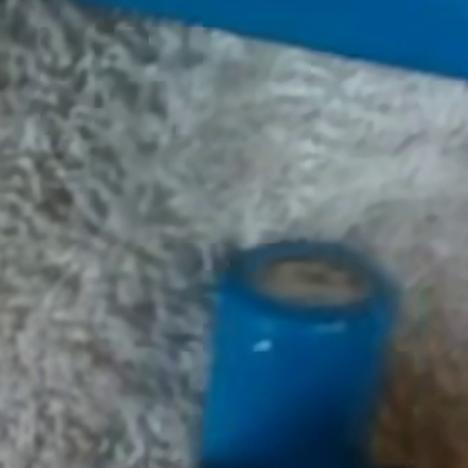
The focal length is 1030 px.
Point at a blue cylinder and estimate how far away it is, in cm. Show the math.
Pixel: (306, 310)
Endpoints: (203, 426), (366, 445)
Size in pixels = sqrt((366 - 203)^2 + (445 - 426)^2) = 164 px
Actual size ≈ 1.3 cm
Distance from the camera = focal length * actual size / size in pixels = 1030 * 1.3 / 164 = 8.2 cm
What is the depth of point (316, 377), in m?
0.079
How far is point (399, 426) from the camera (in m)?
0.115
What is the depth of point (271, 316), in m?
0.078
